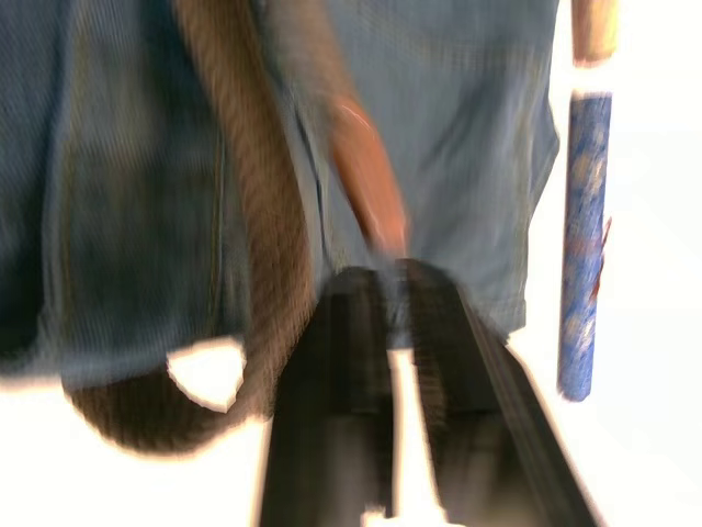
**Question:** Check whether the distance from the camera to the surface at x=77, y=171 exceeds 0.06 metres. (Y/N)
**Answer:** Y

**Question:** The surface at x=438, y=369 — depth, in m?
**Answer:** About 0.063 metres.

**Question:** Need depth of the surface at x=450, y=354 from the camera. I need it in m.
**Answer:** Roughly 0.065 metres.

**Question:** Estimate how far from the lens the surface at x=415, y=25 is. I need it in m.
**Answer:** The camera is 0.232 metres from the surface at x=415, y=25.

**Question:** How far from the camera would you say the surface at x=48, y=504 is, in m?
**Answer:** It's roughly 0.140 metres from the lens.

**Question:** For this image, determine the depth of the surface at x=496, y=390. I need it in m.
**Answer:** Estimated at 0.061 metres.

